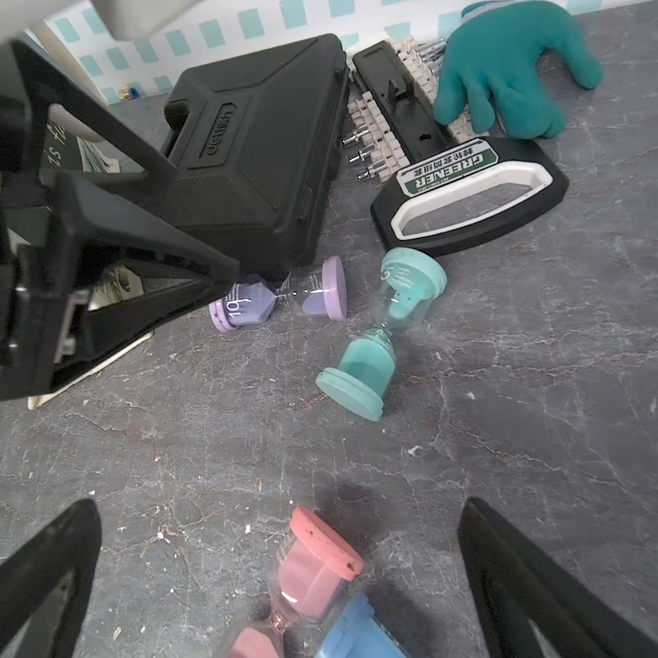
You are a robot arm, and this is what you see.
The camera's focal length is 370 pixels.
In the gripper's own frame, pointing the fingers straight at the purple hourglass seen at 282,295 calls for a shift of 2 mm to the left and 34 mm down.
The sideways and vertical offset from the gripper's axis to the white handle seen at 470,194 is 141 mm to the right and 42 mm up.
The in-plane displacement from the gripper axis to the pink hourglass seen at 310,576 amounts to 13 mm to the right and 102 mm down.
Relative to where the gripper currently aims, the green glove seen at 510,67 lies 192 mm to the right and 126 mm up.
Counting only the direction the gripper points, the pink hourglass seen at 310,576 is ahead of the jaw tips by 49 mm.
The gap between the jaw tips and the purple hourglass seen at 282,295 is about 226 mm.
